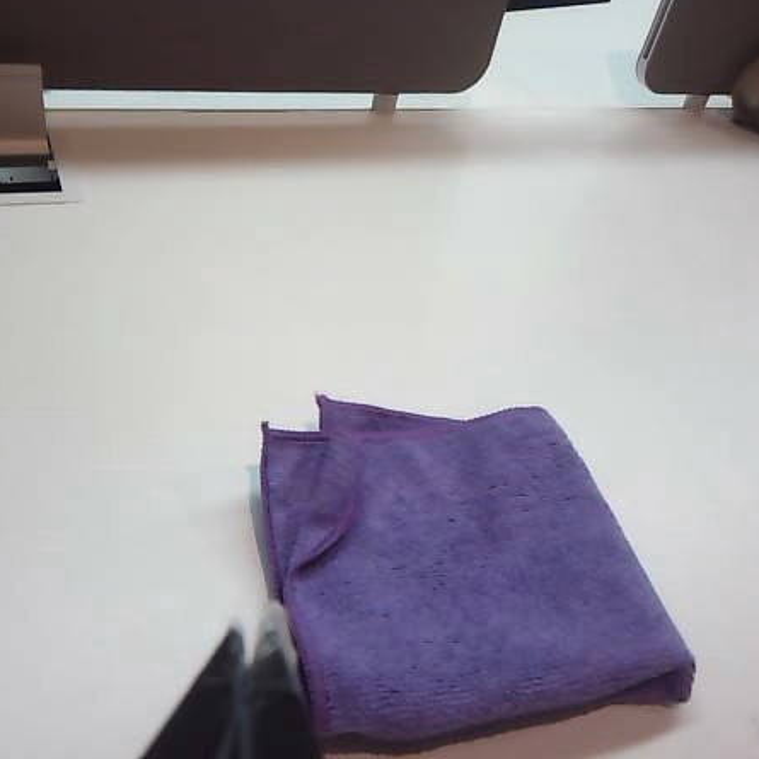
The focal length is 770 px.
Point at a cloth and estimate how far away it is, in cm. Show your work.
Position in the image: (464, 562)
Edge pixels: (269, 590), (620, 528)
Apparent size = √((620 − 269)² + (590 − 528)²) = 356 px
True size ≈ 15.8 cm
Distance = focal length × true size / apparent size = 770 × 15.8 / 356 = 34.2 cm
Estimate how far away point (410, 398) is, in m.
0.428
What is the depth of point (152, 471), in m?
0.360
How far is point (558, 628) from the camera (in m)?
0.300
